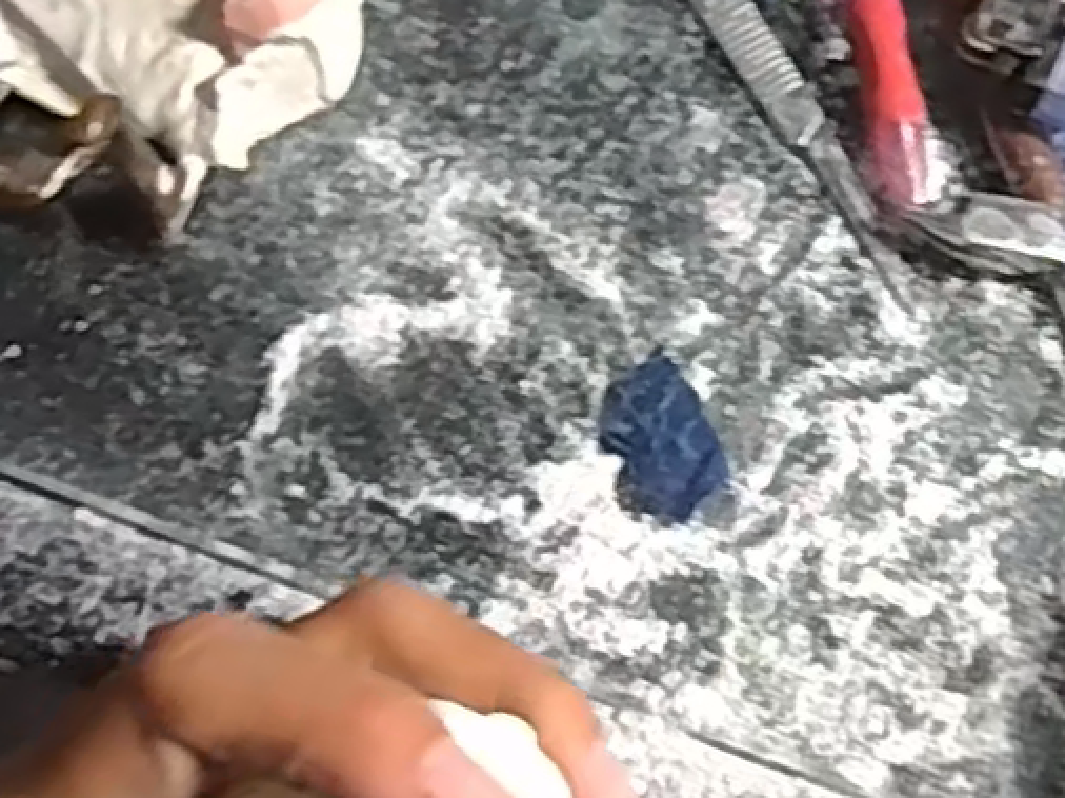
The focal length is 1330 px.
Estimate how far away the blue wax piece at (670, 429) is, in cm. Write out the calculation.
Edges: (624, 374), (694, 519)
Real size ~ 3.0 cm
Apparent size = sqrt((694 - 624)**2 + (519 - 374)**2) = 161 px
Distance from the camera = focal length * real size / apparent size = 1330 * 3.0 / 161 = 24.8 cm
